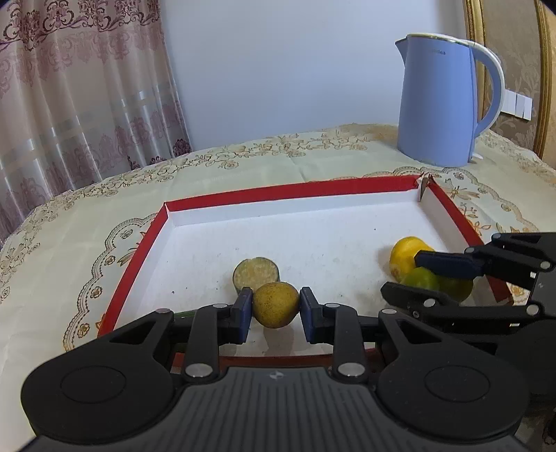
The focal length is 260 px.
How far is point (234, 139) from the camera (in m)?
1.160
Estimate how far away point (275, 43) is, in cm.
84.8
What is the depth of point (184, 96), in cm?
107.0
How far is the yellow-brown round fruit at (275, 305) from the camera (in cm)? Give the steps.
True span ≈ 2.6 cm
Endpoints: (275, 282), (275, 328)
Apparent span = 328 - 282 = 46 px
Distance from the camera = focal length × true span / apparent span = 260 × 2.6 / 46 = 14.7 cm
